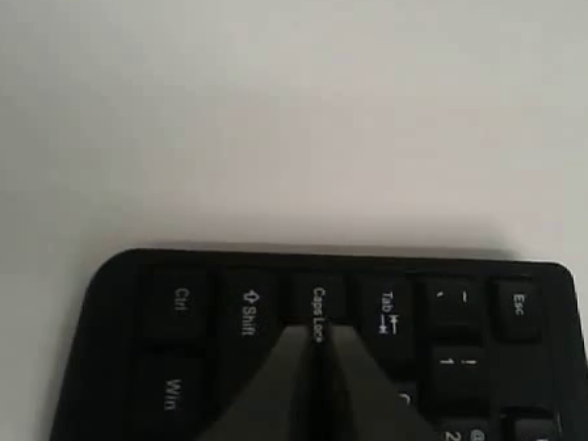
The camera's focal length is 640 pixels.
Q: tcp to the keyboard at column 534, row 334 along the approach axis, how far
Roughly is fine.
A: Approx. 6cm.
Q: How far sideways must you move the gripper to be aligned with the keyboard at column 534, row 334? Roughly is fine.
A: Close to 6cm right.
